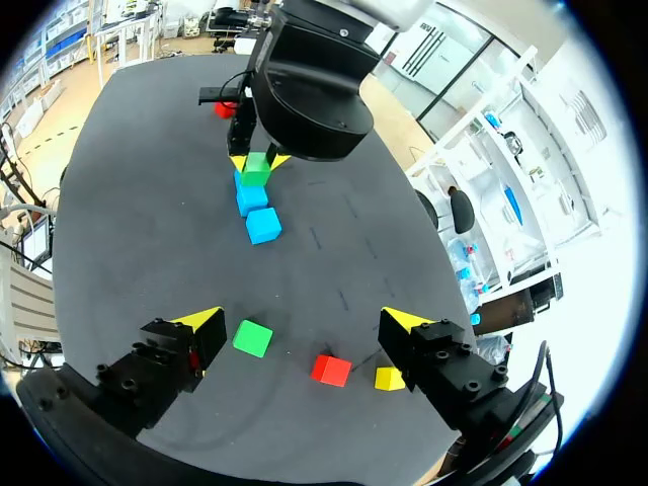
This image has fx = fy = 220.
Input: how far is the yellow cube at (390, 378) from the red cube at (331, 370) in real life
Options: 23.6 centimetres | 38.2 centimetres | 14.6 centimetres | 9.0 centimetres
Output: 9.0 centimetres
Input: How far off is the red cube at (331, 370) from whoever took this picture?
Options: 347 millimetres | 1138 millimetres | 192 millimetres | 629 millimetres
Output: 192 millimetres
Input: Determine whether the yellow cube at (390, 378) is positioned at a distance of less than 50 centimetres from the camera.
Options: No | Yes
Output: Yes
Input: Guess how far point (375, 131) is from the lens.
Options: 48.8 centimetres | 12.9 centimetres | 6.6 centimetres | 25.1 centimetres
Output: 48.8 centimetres
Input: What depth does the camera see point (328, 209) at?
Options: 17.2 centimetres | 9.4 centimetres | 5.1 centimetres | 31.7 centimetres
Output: 31.7 centimetres
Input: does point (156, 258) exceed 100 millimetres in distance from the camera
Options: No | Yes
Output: Yes
